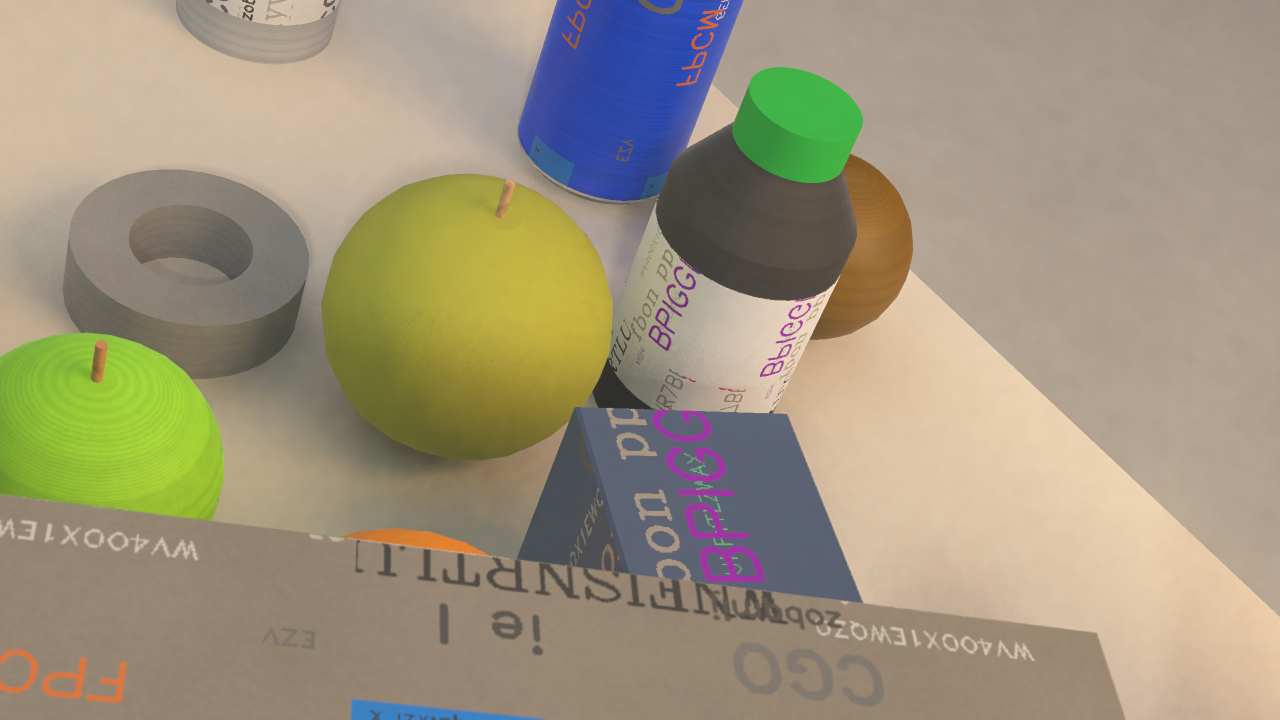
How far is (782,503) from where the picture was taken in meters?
0.403

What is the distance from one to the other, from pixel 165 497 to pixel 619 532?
9.6 centimetres

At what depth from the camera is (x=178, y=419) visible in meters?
0.393

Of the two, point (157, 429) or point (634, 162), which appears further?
point (634, 162)

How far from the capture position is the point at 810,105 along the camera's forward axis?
45.5cm

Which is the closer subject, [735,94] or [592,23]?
[592,23]

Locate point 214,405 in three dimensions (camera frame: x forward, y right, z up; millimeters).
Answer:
(469, -109, -12)

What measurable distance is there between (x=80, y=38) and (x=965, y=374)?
0.291 meters

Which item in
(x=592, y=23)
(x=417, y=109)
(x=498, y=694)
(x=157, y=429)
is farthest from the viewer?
(x=417, y=109)

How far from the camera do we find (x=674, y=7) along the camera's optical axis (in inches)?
20.73

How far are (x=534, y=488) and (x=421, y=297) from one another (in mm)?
71

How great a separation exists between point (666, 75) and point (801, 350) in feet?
0.336

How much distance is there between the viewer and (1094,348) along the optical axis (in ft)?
5.573

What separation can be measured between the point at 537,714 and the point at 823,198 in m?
0.280

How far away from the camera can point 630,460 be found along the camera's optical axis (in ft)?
1.308

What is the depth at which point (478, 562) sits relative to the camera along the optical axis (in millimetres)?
209

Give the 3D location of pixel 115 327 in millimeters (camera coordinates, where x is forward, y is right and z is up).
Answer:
(464, -132, 8)

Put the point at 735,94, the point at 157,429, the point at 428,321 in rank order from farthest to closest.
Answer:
the point at 735,94
the point at 428,321
the point at 157,429

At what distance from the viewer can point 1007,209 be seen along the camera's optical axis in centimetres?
182.7

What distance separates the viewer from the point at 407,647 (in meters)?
0.197

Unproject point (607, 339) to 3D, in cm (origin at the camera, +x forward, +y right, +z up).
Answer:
(46.3, -0.8, 0.5)

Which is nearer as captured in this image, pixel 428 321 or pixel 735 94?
pixel 428 321

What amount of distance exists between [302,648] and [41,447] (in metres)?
0.204
